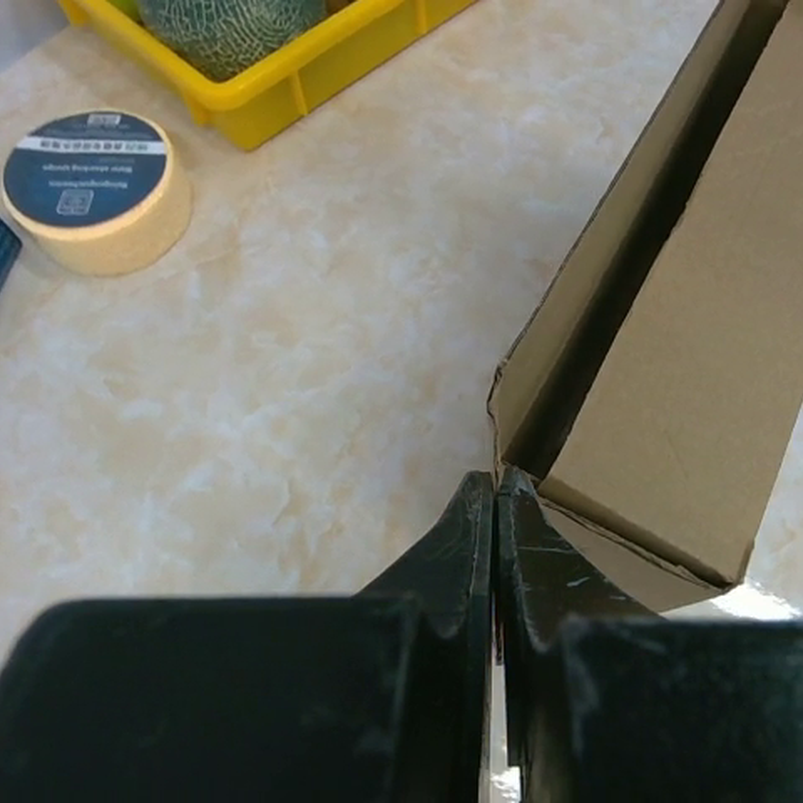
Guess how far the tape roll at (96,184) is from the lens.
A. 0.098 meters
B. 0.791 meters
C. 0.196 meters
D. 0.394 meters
D. 0.394 meters
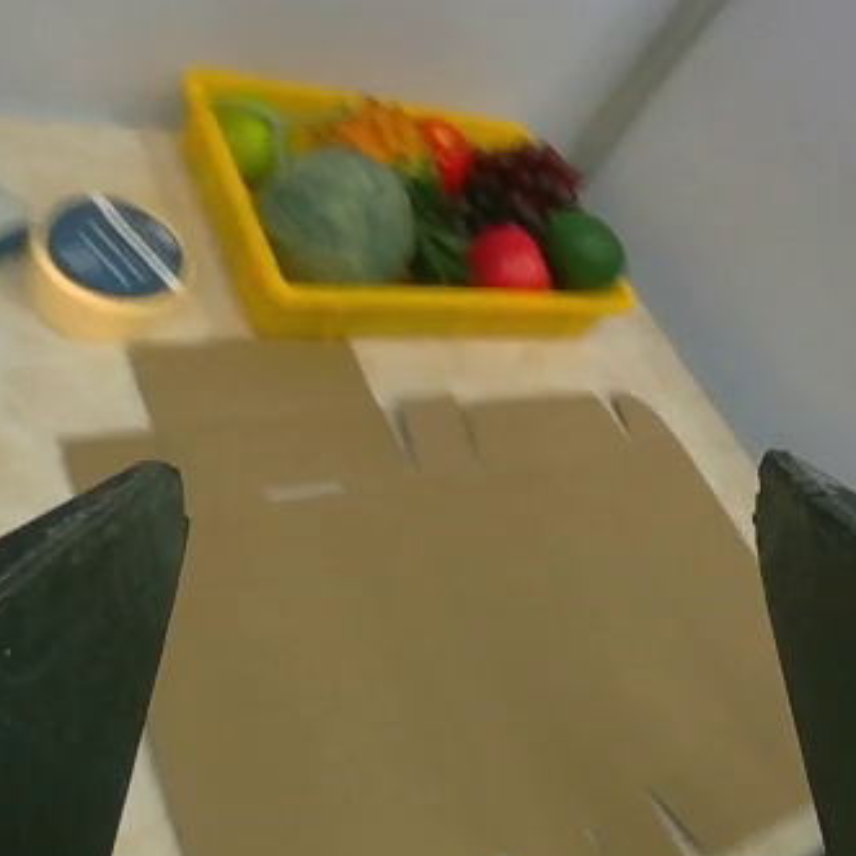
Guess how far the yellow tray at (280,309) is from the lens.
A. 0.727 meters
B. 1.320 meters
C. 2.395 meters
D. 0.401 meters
A. 0.727 meters
